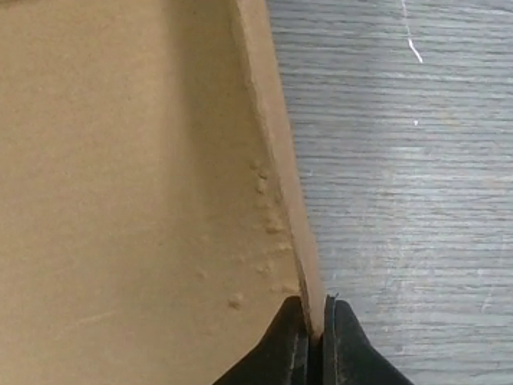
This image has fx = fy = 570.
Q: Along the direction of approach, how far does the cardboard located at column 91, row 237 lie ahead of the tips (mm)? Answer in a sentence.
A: The fingertips would draw level with the cardboard located at column 91, row 237 after a forward move of 25 millimetres.
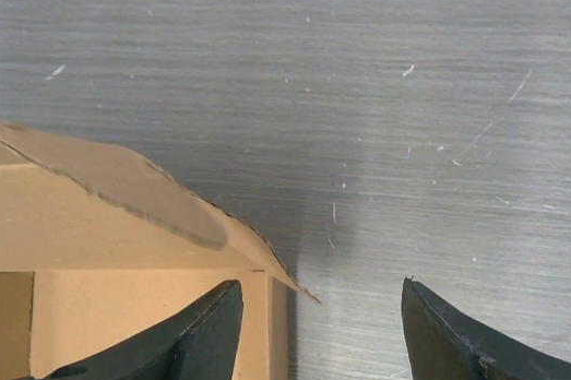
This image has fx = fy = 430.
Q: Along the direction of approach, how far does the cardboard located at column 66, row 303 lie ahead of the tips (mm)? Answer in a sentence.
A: The fingertips would draw level with the cardboard located at column 66, row 303 after a forward move of 129 millimetres.
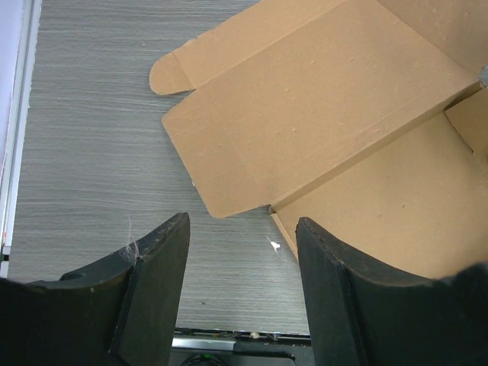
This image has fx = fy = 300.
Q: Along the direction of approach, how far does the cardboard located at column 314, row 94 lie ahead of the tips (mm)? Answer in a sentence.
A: The fingertips would draw level with the cardboard located at column 314, row 94 after a forward move of 237 millimetres.
